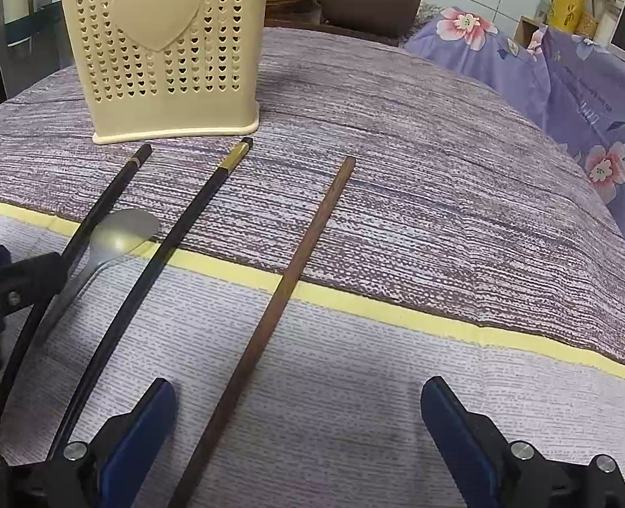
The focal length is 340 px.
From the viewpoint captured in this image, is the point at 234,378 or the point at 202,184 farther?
the point at 202,184

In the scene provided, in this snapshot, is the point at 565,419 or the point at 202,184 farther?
the point at 202,184

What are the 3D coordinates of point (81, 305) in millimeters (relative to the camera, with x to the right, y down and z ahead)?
(-105, 21, 127)

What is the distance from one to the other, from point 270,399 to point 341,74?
35.8 cm

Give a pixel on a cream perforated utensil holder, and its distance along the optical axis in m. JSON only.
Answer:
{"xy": [166, 39], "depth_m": 0.167}

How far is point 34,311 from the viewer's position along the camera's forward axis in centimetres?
11.4

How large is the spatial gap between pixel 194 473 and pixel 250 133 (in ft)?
0.712

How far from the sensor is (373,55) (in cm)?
44.0

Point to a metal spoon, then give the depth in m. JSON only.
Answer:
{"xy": [115, 241], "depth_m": 0.152}

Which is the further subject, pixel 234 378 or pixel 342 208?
pixel 342 208

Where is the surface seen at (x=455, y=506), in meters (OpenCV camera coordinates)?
(0.055, 0.092, 0.092)

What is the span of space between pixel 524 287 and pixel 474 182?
0.099m

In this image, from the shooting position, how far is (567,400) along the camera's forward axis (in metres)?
0.124

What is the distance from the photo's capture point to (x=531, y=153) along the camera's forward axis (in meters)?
0.306

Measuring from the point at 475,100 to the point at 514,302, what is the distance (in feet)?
1.086

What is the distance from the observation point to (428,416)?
0.339 feet

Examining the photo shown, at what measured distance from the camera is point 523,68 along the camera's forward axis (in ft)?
1.994

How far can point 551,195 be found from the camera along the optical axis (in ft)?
0.806

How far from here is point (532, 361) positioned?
137 millimetres

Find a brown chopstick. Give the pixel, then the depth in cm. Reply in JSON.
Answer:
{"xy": [280, 292], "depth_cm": 14.8}
